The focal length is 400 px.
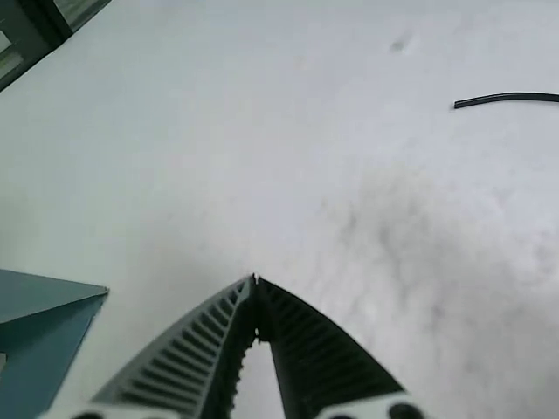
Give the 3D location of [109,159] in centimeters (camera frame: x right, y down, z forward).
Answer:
(-10.6, -3.0, 26.1)

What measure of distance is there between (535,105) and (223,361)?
0.789ft

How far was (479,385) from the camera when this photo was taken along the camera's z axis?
167mm

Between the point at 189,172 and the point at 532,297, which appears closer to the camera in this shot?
the point at 532,297

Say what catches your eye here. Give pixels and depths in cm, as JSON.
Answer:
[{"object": "teal panel", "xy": [43, 324], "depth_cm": 20.6}]

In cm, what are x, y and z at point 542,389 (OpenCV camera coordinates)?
(11.2, 7.6, 16.3)

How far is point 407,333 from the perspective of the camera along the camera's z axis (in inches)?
7.15

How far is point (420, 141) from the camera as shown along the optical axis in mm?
235

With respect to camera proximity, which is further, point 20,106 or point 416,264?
point 20,106

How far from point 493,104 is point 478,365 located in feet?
0.50

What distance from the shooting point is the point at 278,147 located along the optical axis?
0.811 feet

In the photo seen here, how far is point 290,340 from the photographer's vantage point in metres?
0.10

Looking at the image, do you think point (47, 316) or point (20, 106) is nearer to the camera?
point (47, 316)

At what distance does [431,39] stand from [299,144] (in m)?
0.12

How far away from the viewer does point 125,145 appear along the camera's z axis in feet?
0.87

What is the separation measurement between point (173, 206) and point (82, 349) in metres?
0.09

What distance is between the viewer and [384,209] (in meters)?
0.21

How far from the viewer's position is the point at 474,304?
18.4 centimetres
